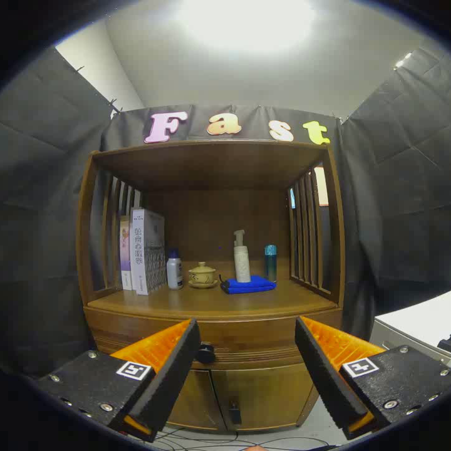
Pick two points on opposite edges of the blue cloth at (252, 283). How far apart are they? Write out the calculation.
Physical span: about 13.4 cm
Opposite edges: (222, 287), (271, 282)
Span in pixels = sqrt((271 - 222)^2 + (287 - 282)^2) = 49 px
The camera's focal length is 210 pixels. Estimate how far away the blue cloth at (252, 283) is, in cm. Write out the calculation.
Depth = focal length * physical span / span in pixels = 210 * 13.4 / 49 = 57.4 cm
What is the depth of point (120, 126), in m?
1.050
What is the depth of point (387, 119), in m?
0.861
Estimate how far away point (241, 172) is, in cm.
55.2
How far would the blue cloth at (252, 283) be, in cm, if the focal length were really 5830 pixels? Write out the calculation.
Depth = focal length * physical span / span in pixels = 5830 * 13.4 / 49 = 1594.3 cm
